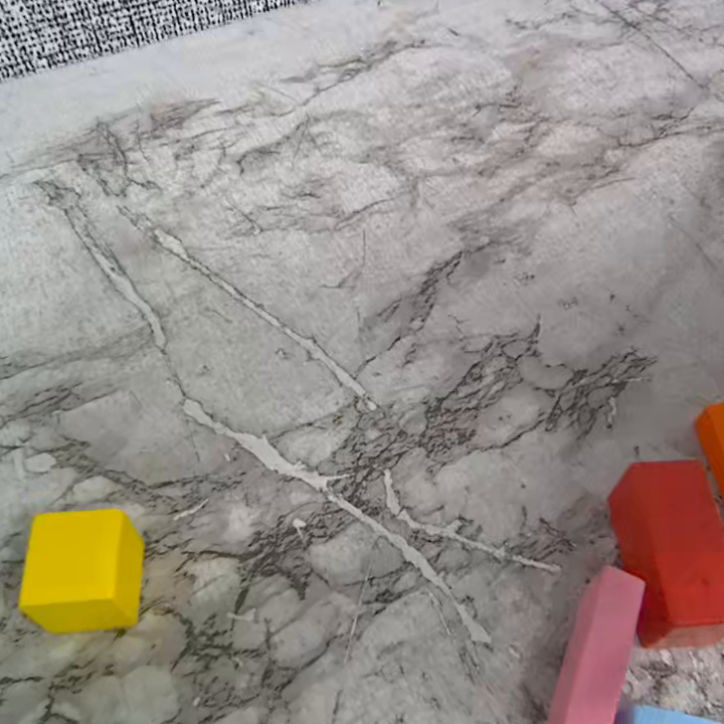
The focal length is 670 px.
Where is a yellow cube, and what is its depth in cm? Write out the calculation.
Location: (86, 549)
Opposite edges: (77, 632), (86, 511)
Apparent span = √((86 - 77)² + (632 - 511)²) = 121 px
True span ≈ 3.8 cm
Depth = focal length × true span / apparent span = 670 × 3.8 / 121 = 21.0 cm
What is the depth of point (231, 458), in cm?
26.7
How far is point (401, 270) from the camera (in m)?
0.322
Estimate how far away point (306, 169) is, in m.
0.350
